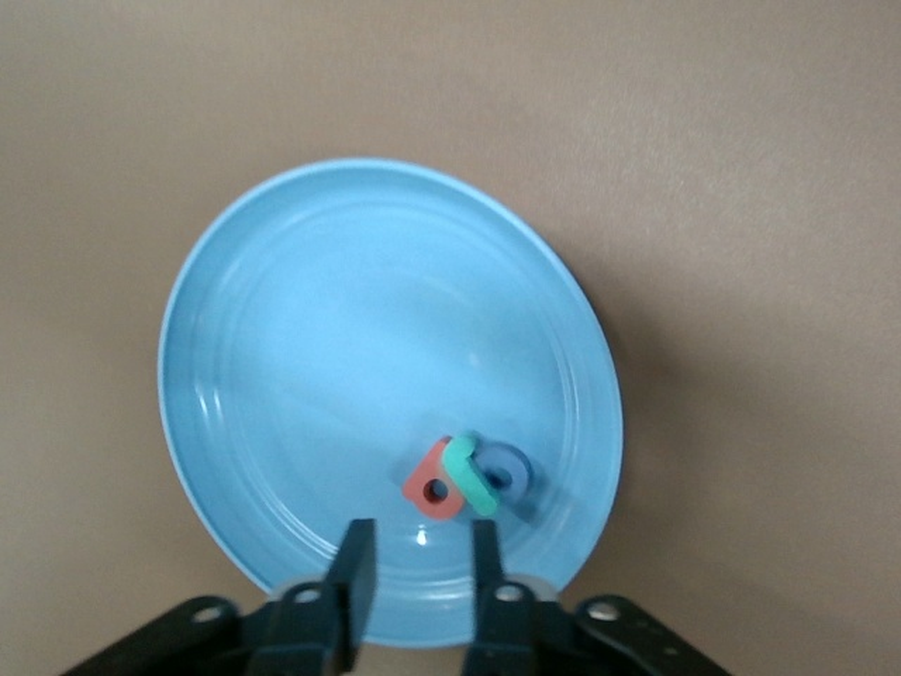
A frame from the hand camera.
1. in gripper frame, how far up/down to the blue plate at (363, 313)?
6.9 centimeters up
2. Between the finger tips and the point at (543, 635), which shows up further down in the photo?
The point at (543, 635)
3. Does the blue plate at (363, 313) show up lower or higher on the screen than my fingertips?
Higher
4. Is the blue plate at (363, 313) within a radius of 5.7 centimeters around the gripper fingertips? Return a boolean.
False
